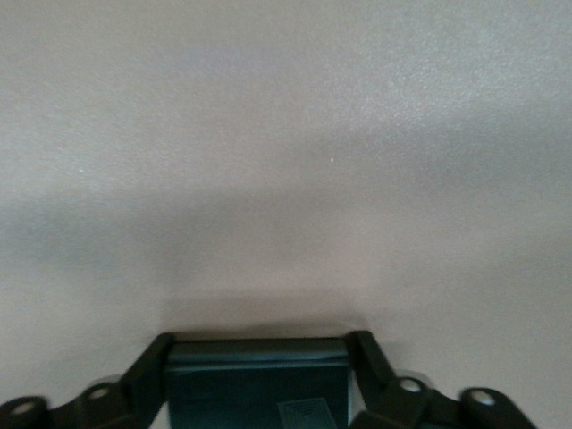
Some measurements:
Input: So how far is the surface at 399,107 from the surface at 19,163? Tell me briefly.
Output: The estimated distance from the surface at 19,163 to the surface at 399,107 is 14.7 cm.
Input: Give the depth of the surface at 399,107 relative to the camera. Tell me briefly.
Output: The camera sees the surface at 399,107 at a depth of 12.9 cm.
Input: What's the depth of the surface at 359,158 in this frame? Tell me briefly.
Output: The surface at 359,158 appears at a camera distance of 13.2 cm.
